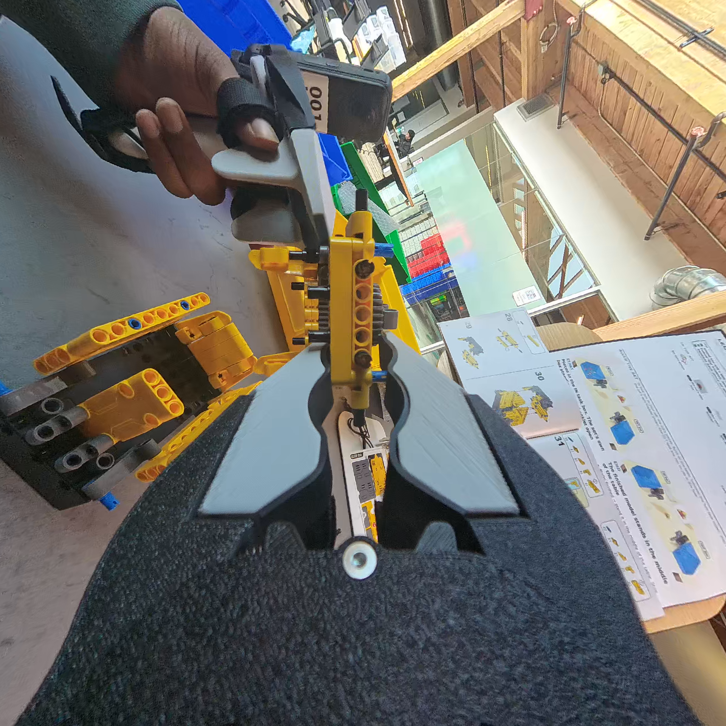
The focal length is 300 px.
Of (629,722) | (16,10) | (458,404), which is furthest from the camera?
(16,10)

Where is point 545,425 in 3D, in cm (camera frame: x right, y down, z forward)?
(21.5, 7.4, 35.9)

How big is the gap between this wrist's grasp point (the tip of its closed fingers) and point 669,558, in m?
0.421

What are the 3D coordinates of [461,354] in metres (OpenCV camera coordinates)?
(0.132, -0.011, 0.407)

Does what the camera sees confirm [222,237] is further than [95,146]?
Yes

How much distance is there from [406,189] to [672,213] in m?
3.000

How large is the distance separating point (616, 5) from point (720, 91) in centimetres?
171.5

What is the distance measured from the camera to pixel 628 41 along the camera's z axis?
306.4 cm

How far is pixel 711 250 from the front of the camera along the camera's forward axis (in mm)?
3128

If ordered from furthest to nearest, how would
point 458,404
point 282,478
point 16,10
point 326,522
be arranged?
point 326,522 > point 16,10 > point 458,404 > point 282,478

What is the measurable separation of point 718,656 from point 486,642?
5055 mm

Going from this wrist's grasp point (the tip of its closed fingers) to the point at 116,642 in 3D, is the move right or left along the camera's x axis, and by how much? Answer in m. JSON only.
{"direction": "left", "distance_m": 0.037}

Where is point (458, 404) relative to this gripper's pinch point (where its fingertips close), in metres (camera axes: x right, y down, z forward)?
(0.029, 0.027, -0.061)

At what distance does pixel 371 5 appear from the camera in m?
4.814

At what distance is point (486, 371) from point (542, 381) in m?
0.068

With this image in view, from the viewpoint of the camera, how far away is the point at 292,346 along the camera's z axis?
14.37 inches

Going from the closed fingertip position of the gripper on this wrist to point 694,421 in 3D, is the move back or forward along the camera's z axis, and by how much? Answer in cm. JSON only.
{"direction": "forward", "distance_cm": 23.1}

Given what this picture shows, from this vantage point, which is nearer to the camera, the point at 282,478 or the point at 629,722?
the point at 629,722

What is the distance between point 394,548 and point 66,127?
45.7cm

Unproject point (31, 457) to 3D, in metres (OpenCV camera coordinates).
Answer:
(-0.143, 0.041, 0.132)

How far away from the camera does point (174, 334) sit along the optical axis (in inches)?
8.07

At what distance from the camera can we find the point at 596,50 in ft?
11.983

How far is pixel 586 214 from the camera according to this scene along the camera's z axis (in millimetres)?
3810

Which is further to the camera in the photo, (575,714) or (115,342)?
(115,342)

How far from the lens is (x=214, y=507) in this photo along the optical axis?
64mm

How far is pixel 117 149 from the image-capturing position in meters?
0.190

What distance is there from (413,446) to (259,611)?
0.149 feet
